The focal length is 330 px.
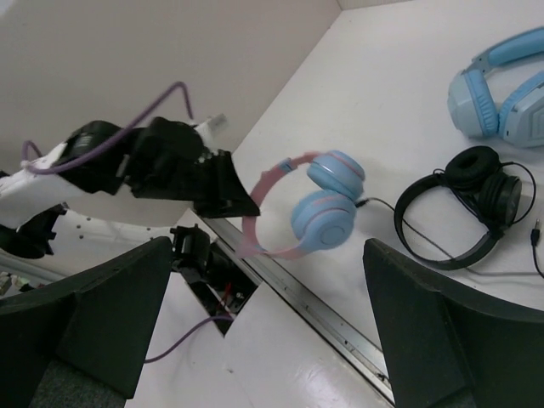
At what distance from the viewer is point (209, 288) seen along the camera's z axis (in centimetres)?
71.2

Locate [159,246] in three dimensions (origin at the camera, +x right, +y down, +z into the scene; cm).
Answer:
(-4.8, 1.8, 13.3)

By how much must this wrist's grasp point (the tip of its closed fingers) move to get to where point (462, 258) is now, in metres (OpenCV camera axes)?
(0.235, 0.053, 0.265)

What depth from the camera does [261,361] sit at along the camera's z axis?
1.774 feet

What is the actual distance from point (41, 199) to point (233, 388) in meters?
0.41

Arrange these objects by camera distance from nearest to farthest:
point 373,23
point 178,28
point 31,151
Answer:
point 31,151
point 178,28
point 373,23

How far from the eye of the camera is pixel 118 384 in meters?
0.10

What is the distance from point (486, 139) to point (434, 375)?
1.689ft

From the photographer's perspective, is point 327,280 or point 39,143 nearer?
point 327,280

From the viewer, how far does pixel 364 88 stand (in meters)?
0.74

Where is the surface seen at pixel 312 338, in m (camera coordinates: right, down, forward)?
(0.050, 0.209, 0.506)

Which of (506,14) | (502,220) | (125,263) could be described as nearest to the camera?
(125,263)

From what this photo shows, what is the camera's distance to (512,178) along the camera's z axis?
0.39 metres

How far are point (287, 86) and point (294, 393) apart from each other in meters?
0.77

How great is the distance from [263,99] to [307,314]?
619 mm

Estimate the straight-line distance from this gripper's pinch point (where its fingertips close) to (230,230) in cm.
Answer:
64.6

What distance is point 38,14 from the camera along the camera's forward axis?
0.61 m

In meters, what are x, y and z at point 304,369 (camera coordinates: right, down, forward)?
(0.037, 0.246, 0.487)

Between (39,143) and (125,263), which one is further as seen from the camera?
(39,143)

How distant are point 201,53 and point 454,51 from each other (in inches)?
21.71

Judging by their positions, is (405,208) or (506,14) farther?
(506,14)

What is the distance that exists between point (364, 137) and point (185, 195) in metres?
0.38

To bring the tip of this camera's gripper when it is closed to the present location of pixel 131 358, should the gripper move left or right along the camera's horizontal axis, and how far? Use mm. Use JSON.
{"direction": "left", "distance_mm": 43}

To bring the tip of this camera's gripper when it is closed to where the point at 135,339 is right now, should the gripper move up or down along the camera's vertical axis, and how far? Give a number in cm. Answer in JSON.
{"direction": "down", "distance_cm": 2.8}

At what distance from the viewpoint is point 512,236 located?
41.4cm

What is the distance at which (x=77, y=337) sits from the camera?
3.17 inches

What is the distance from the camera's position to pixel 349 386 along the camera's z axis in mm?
438
